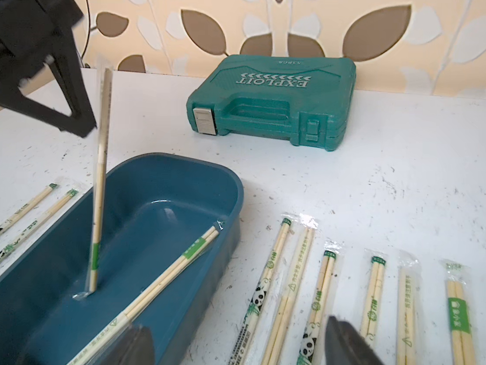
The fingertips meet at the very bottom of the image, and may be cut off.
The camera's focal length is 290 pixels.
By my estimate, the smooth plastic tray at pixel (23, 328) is 271 millimeters from the camera.
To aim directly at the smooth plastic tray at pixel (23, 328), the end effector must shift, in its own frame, down.
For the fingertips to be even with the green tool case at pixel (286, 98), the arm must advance 373 millimeters.
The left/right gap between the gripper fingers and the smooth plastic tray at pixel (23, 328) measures 195 millimeters to the left.
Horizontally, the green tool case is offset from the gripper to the right.
